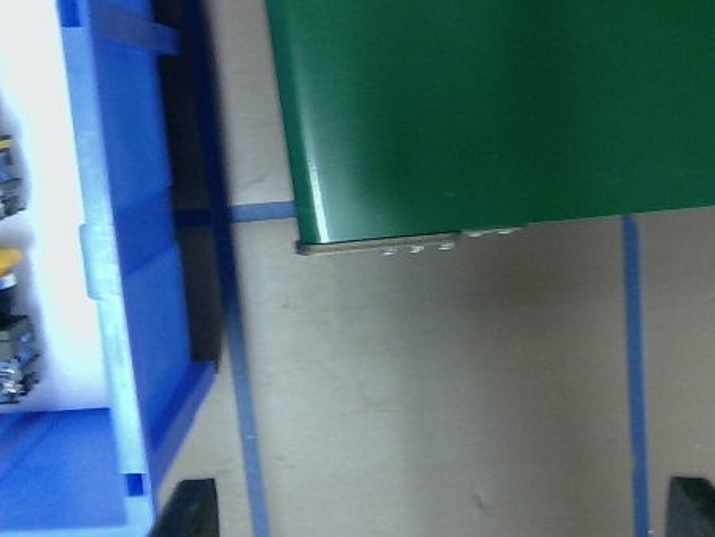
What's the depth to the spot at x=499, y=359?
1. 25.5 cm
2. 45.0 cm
2. 45.0 cm
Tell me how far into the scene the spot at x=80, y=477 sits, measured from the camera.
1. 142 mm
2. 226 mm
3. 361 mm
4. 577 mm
3. 361 mm
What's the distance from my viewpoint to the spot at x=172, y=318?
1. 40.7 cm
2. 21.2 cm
1. 40.7 cm
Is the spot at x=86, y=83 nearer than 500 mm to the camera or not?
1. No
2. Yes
2. Yes
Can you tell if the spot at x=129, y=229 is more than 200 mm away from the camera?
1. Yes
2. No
1. Yes
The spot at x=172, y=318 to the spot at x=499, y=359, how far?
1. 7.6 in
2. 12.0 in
1. 7.6 in
